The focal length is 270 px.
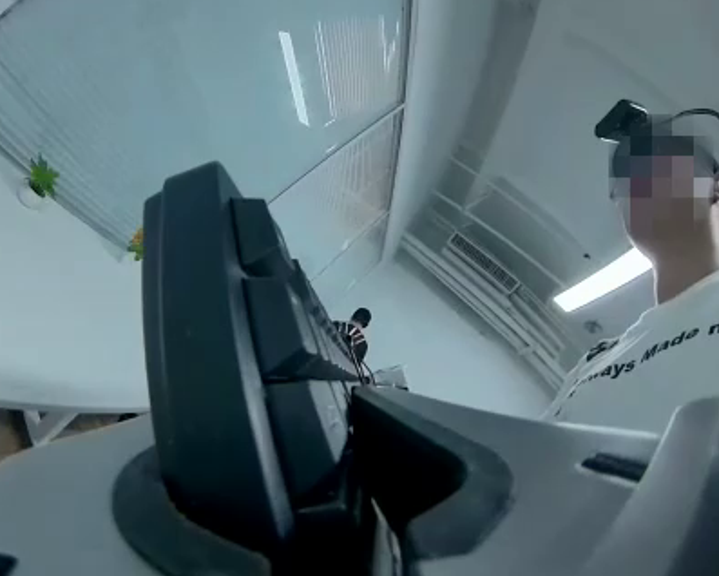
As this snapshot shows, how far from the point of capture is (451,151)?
87.40 inches

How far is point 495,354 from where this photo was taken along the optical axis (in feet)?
9.68

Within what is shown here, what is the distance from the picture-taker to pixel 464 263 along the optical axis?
2870 mm

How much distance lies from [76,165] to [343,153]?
109.0 cm

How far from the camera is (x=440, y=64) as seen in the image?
1.21 metres

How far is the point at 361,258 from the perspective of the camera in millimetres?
2523

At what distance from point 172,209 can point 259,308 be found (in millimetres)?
41

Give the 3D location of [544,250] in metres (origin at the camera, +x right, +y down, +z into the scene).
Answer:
(1.766, -0.311, 2.428)

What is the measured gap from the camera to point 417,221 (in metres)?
2.95

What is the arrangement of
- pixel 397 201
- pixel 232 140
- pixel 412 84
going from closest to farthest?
pixel 232 140, pixel 412 84, pixel 397 201

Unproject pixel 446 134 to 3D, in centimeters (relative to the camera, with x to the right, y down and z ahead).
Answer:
(70.6, -115.0, 191.0)

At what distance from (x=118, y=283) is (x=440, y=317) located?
291.2 centimetres

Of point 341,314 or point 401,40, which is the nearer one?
point 401,40

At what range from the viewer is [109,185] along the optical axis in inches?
20.85

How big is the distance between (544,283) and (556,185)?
107.6cm

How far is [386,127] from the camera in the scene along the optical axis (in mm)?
1325

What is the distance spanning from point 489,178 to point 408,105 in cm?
139.5

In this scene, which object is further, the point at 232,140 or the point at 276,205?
the point at 276,205

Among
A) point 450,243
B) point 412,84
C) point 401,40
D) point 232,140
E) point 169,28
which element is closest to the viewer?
point 169,28

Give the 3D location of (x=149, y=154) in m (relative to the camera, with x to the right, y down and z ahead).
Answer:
(-0.580, -0.370, 0.566)

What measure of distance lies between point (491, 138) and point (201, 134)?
222.8 cm

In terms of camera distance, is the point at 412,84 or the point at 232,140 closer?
the point at 232,140

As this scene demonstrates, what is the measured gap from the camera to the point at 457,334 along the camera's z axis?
9.777 ft
